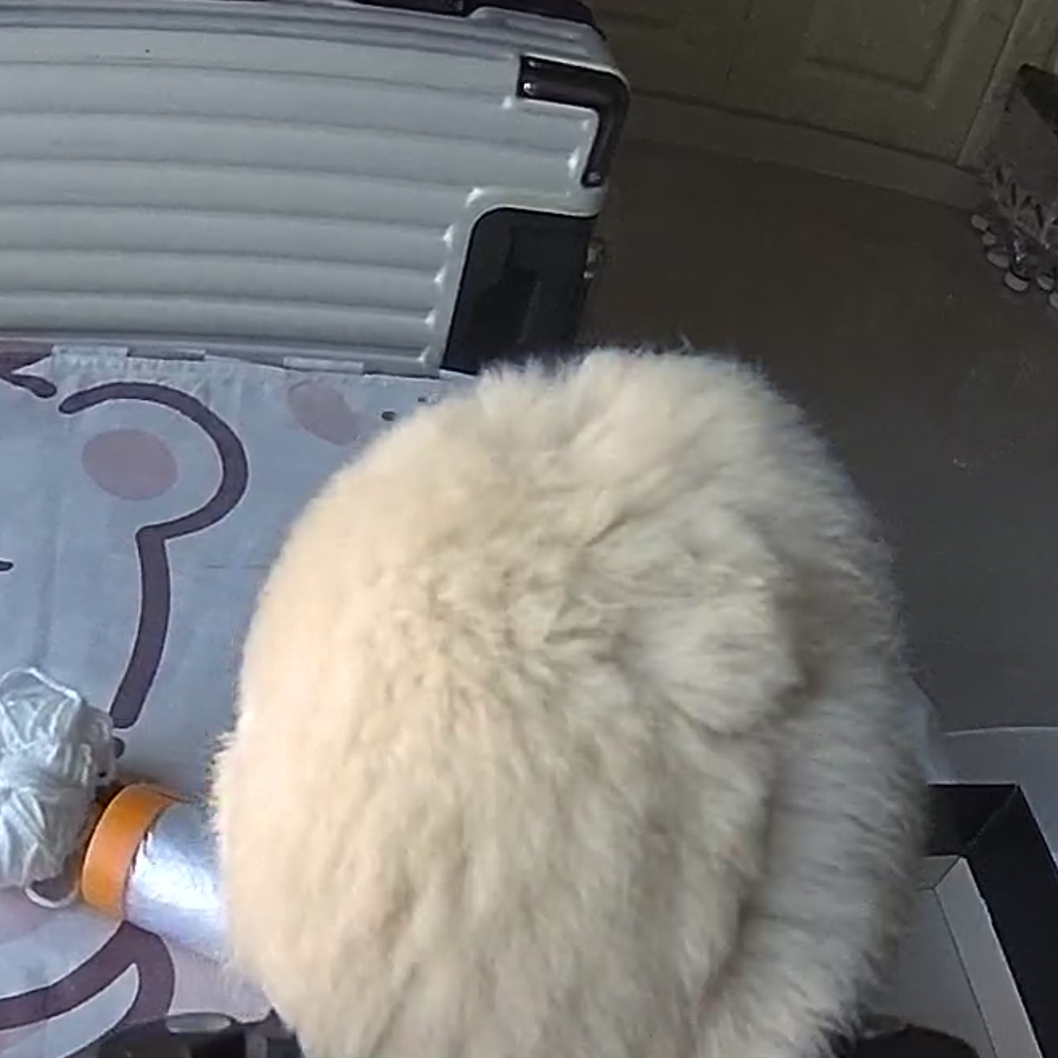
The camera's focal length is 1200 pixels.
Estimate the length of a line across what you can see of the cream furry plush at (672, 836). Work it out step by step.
True size ≈ 6.9 cm
Endpoints: (222, 851), (918, 829)
Size in the image = √((918 - 222)² + (851 - 829)²) = 696 px
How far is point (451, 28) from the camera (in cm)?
51.9
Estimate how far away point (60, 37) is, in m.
0.448
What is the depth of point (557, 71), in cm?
51.3
